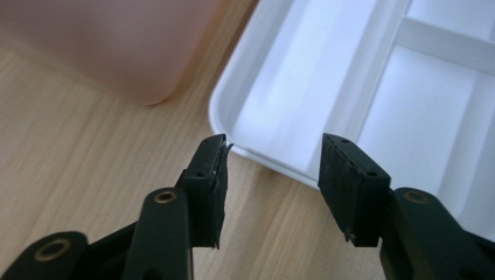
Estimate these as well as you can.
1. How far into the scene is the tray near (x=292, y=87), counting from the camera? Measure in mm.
The depth is 168 mm.
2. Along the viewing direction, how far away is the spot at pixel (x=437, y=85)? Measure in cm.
Around 16.1 cm.
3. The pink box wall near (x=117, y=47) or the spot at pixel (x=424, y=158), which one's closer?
the pink box wall near (x=117, y=47)
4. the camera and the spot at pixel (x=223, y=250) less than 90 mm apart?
Nope
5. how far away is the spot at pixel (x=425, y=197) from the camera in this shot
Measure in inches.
It's roughly 2.6 in from the lens.
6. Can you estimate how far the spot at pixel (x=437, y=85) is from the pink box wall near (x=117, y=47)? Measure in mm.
Roughly 188 mm.
